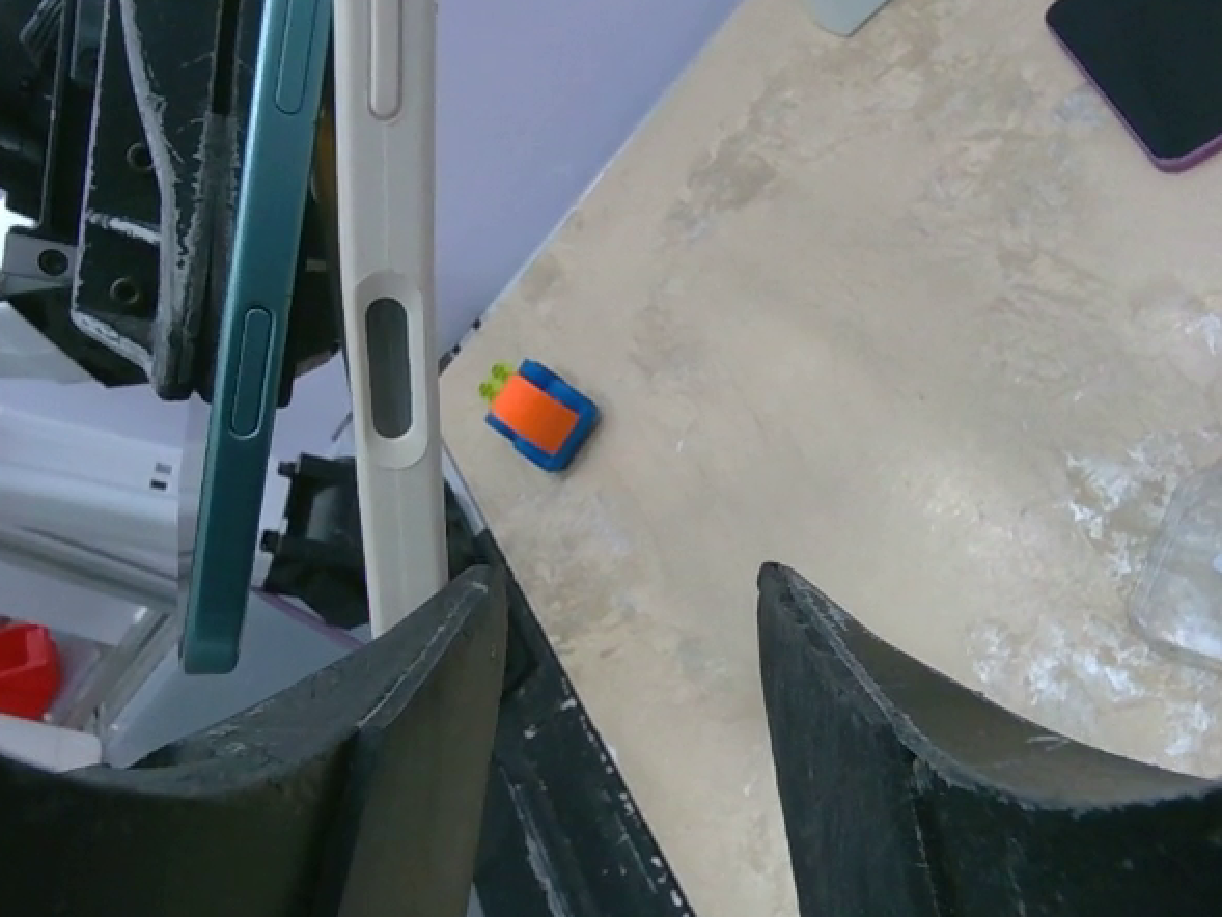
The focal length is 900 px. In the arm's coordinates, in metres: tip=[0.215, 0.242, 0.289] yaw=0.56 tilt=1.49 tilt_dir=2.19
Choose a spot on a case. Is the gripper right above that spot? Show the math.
Case: at (384, 272)
Spot straight below the gripper: (1112, 909)
Offset right in the picture ~ 0.012 m, ignoring height (the point only appears left of the landing spot because of the viewpoint)
Offset up in the picture ~ 0.022 m
Picture right, in the arm's axes = (cos(yaw), sin(yaw)) = (cos(0.56), sin(0.56)) = (0.847, 0.531)
Picture up, in the arm's axes = (-sin(yaw), cos(yaw)) = (-0.531, 0.847)
Move = offset right * picture right + offset up * picture up = 0.012 * (0.847, 0.531) + 0.022 * (-0.531, 0.847) = (-0.002, 0.025) m
New position = tip + move = (0.215, 0.242) + (-0.002, 0.025) = (0.213, 0.267) m
Distance to move = sqrt((-0.002)**2 + 0.025**2) = 0.025 m
Lined up (within 0.02 m)? 0.025 >= 0.02, so no
